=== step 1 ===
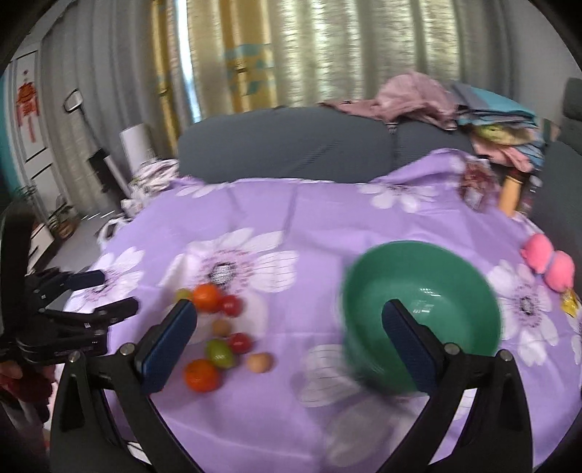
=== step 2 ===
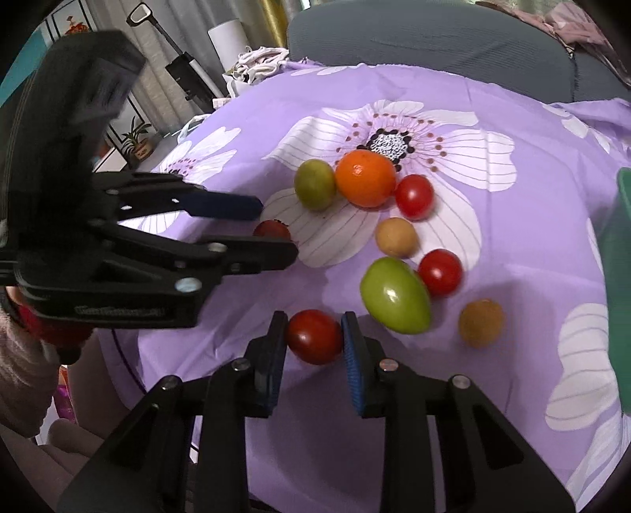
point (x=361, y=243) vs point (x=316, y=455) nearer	point (x=316, y=455)
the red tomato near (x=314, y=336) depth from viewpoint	10.3 centimeters
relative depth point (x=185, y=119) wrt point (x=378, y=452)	145.1 centimeters
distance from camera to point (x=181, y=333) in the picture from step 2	12.6 centimeters
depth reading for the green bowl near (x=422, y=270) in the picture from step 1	28.1 centimeters
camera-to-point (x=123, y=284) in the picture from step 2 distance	6.0 centimeters
